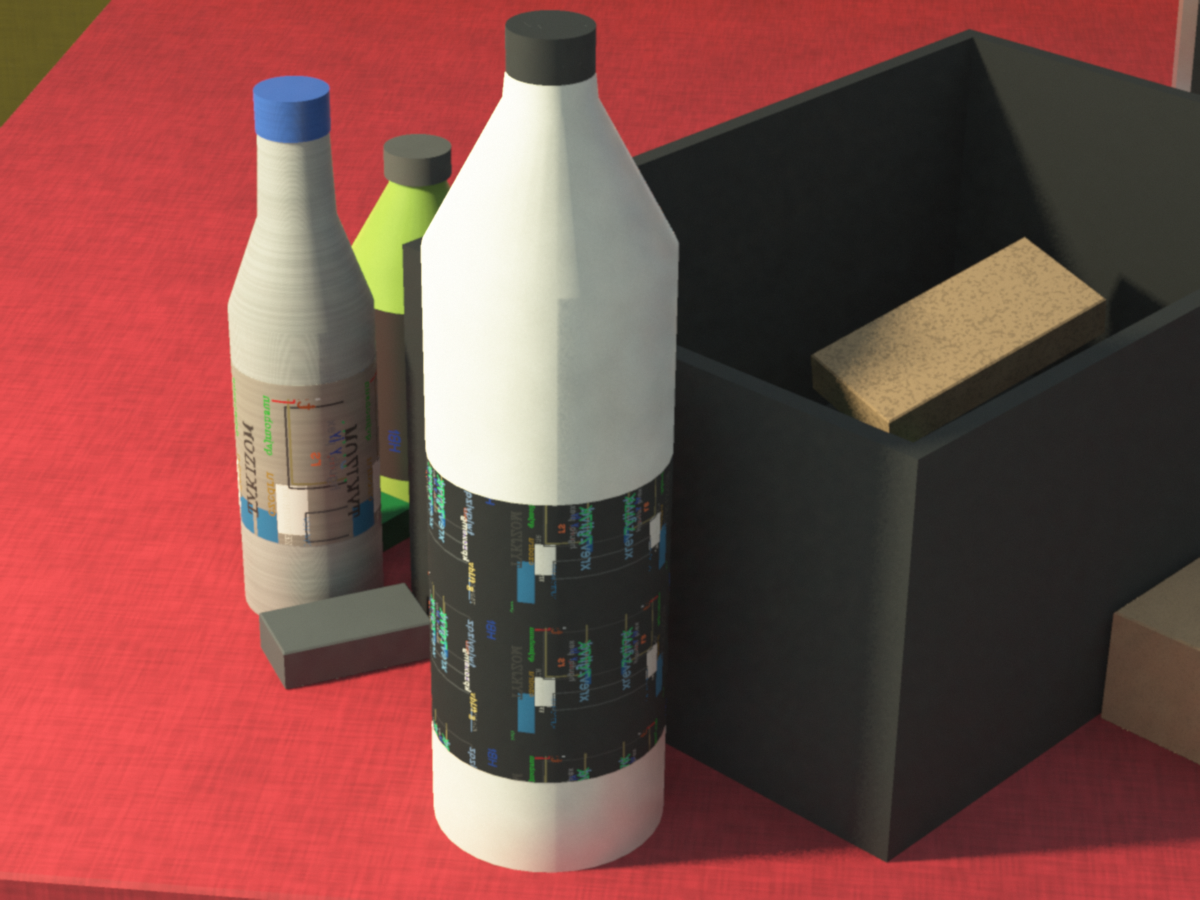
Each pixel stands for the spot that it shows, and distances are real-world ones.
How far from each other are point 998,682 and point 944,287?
0.917 feet

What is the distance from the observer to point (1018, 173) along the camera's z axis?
128.9cm

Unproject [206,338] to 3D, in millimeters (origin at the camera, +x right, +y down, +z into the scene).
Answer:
(-205, -58, 1361)

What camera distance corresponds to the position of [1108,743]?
1.040 metres

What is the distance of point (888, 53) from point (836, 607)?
896 mm

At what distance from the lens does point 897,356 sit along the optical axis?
1183 millimetres

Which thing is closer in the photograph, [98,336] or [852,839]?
[852,839]

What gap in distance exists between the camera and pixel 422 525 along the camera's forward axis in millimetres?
1102

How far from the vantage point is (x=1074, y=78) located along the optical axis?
4.090 ft

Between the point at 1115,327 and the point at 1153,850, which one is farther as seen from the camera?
the point at 1115,327

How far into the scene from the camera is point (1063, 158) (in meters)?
1.267

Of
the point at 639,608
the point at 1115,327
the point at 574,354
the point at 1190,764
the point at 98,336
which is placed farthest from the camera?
the point at 98,336

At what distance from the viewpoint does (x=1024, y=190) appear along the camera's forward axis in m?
1.290

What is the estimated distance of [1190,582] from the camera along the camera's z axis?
3.452ft

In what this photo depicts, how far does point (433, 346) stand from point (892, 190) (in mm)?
444

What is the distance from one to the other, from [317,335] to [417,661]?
0.476 feet

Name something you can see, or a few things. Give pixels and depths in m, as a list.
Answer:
- bottle [303,370]: 1.054 m
- block [345,635]: 1.072 m

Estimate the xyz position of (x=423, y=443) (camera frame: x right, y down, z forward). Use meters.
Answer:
(-0.073, -0.003, 1.082)
